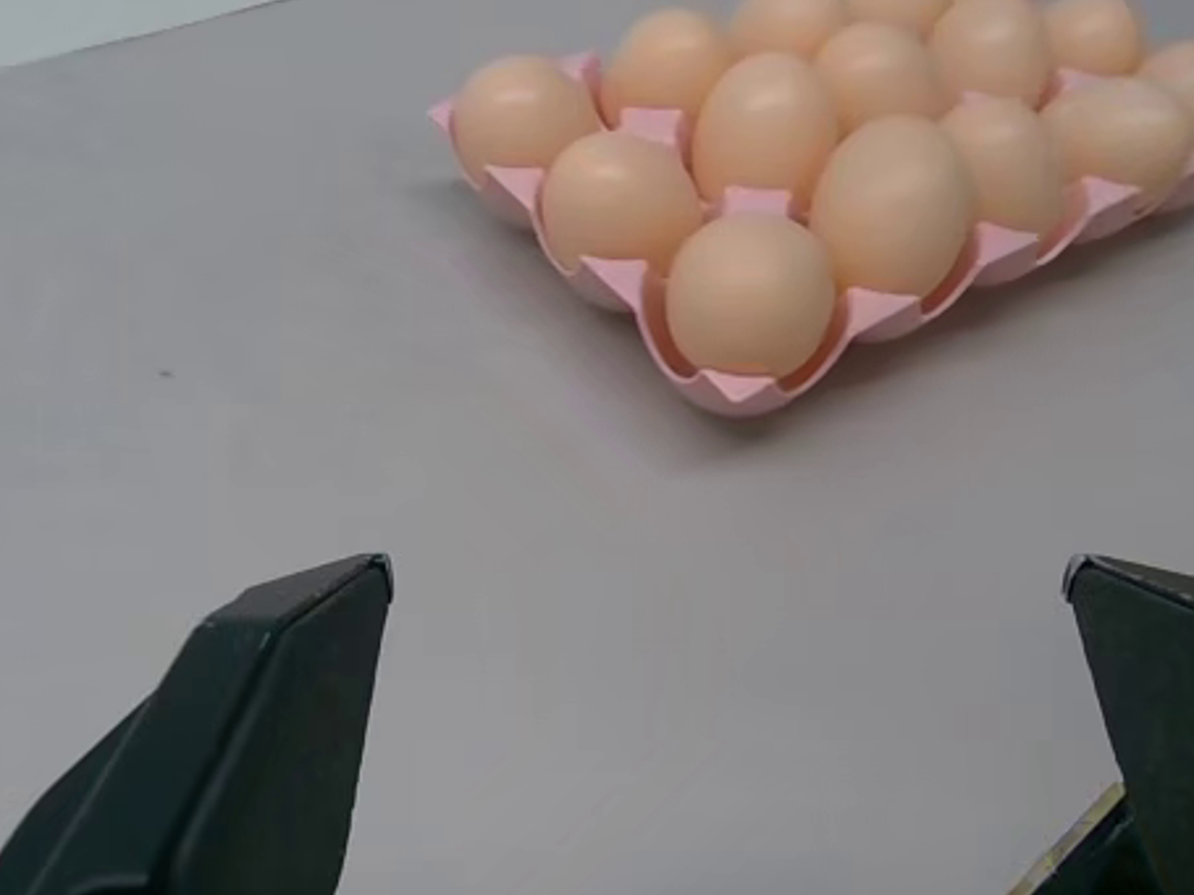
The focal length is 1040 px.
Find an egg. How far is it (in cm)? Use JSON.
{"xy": [890, 213], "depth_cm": 23.7}
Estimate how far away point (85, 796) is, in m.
0.064
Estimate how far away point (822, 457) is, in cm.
24.8
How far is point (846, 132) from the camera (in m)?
0.277
